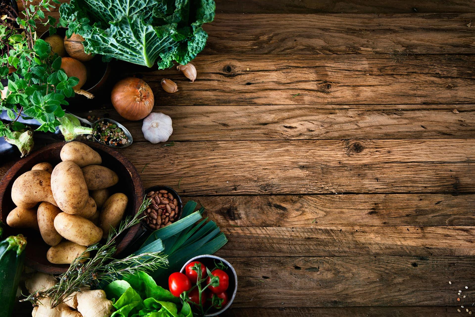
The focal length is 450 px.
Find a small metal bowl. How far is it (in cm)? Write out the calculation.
Position in the image: (174, 195)
Endpoints: (154, 230), (170, 187)
Apparent size = sqrt((170 - 154)^2 + (230 - 187)^2) = 46 px
Actual size ≈ 8.6 cm
Distance from the camera = focal length * actual size / apparent size = 450 * 8.6 / 46 = 84.1 cm
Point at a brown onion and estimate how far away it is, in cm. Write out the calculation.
Position in the image: (132, 98)
Endpoints: (117, 83), (148, 114)
Apparent size = sqrt((148 - 117)^2 + (114 - 83)^2) = 44 px
Actual size ≈ 8.4 cm
Distance from the camera = focal length * actual size / apparent size = 450 * 8.4 / 44 = 85.9 cm
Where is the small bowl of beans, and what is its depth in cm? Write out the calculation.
Position in the image: (162, 207)
Endpoints: (155, 229), (168, 187)
Apparent size = sqrt((168 - 155)^2 + (229 - 187)^2) = 44 px
Actual size ≈ 8.1 cm
Distance from the camera = focal length * actual size / apparent size = 450 * 8.1 / 44 = 82.8 cm
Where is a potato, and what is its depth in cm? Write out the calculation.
Position in the image: (69, 187)
Endpoints: (63, 161), (75, 213)
Apparent size = sqrt((75 - 63)^2 + (213 - 161)^2) = 53 px
Actual size ≈ 8.1 cm
Distance from the camera = focal length * actual size / apparent size = 450 * 8.1 / 53 = 68.8 cm
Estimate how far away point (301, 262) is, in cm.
87.6
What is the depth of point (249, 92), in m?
0.930
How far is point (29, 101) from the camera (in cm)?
67.0
